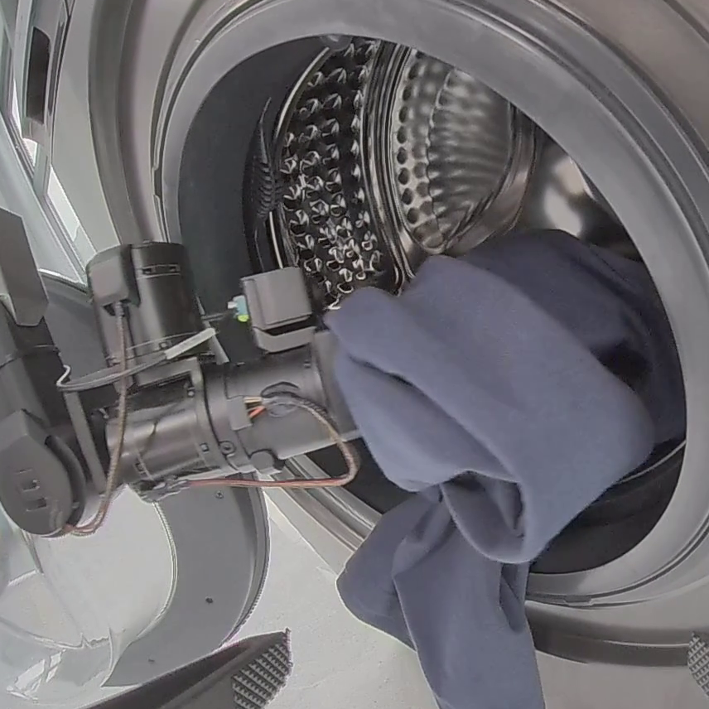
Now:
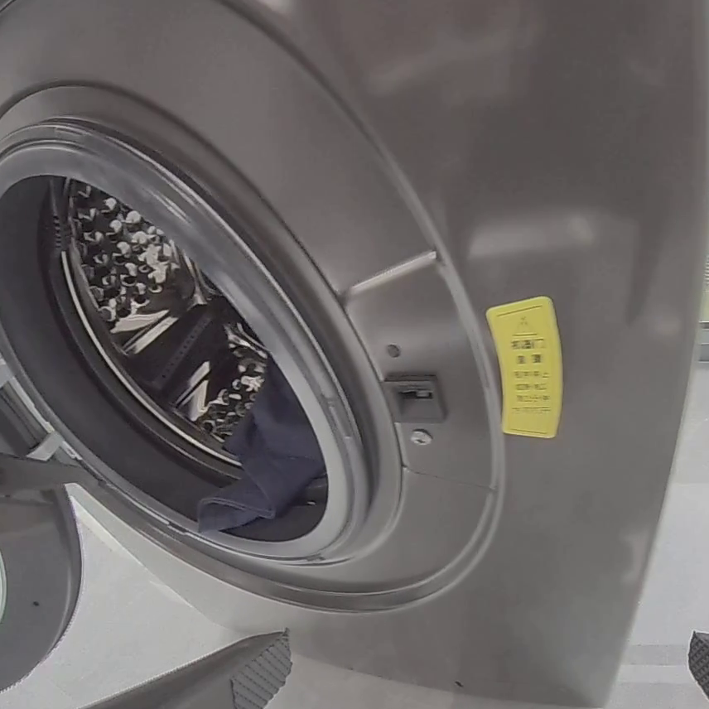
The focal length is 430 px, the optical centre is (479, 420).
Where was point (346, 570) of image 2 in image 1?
[624, 613]
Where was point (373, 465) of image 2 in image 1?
out of view
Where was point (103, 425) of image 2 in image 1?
hidden
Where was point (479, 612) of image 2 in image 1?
out of view
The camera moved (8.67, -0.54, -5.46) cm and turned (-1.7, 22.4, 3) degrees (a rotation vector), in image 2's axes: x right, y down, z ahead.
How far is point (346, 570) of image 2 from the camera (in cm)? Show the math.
Same point in image 1: (624, 613)
Lens distortion: too large to triangulate
Depth by eye ≈ 29.5 cm
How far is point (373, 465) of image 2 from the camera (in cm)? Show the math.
Same point in image 1: out of view, so can't triangulate
Depth by eye ≈ 20.2 cm
